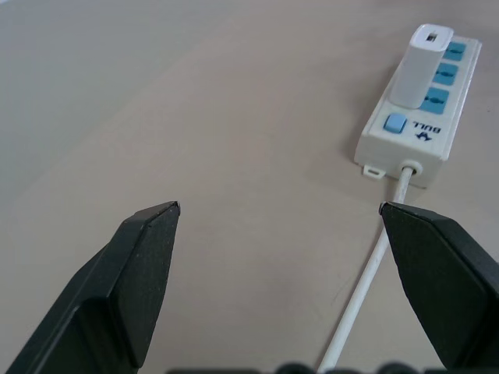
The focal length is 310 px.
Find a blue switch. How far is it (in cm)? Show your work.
Location: (395, 121)
Endpoints: (386, 119), (403, 126)
Span in pixels = sqrt((403 - 386)^2 + (126 - 119)^2) = 18 px
Real span ≈ 1.3 cm
Depth = focal length * real span / span in pixels = 310 * 1.3 / 18 = 22.4 cm
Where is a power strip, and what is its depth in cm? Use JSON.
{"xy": [401, 136], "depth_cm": 22.1}
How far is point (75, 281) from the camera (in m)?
0.061
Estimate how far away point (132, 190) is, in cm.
24.3
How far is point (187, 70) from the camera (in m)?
0.332
